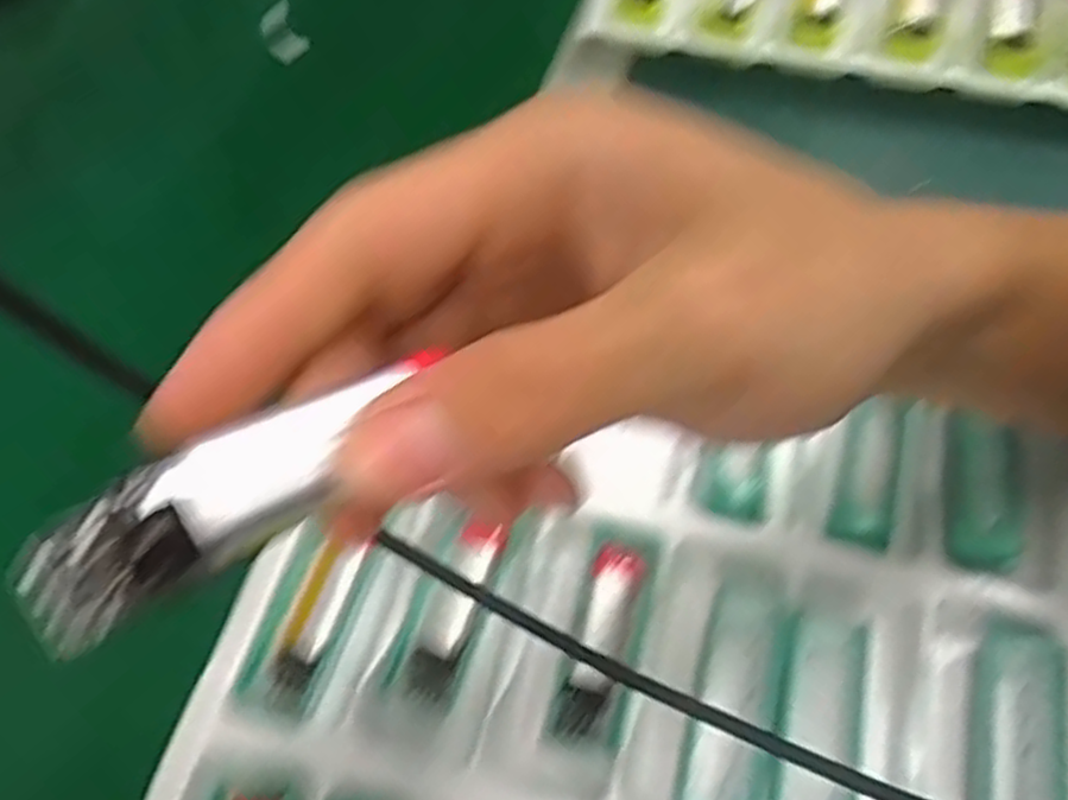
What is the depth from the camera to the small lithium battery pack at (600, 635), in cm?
32.5
